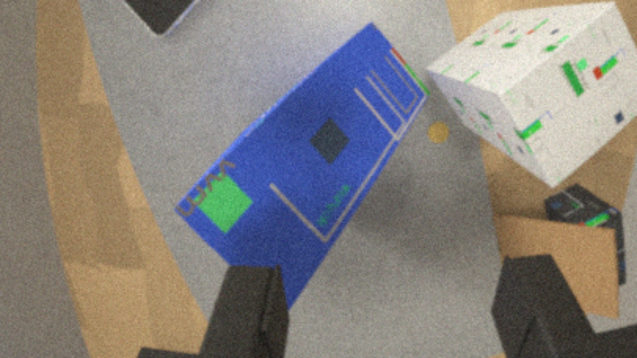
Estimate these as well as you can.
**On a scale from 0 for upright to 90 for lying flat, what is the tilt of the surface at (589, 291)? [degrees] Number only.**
34

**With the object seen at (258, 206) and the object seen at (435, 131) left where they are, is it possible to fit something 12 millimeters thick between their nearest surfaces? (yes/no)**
Yes.

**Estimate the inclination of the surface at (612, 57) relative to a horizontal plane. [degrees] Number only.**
0

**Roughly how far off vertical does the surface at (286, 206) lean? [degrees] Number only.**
40

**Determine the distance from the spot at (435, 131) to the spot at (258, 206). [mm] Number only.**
180

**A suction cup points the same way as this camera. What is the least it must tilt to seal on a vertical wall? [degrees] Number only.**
71

